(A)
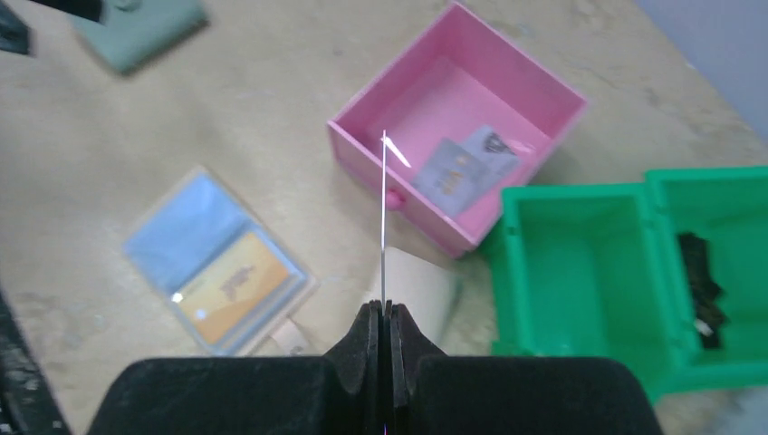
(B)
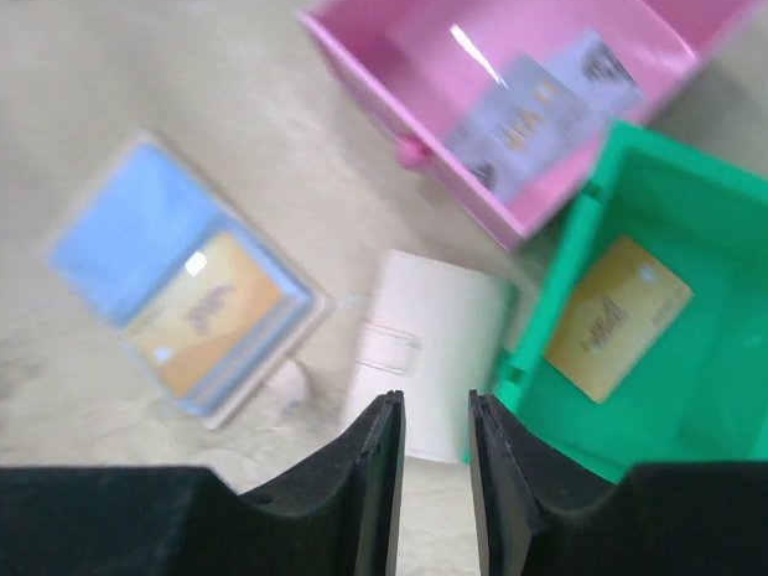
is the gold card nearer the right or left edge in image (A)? Left.
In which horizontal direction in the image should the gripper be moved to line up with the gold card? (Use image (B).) Right.
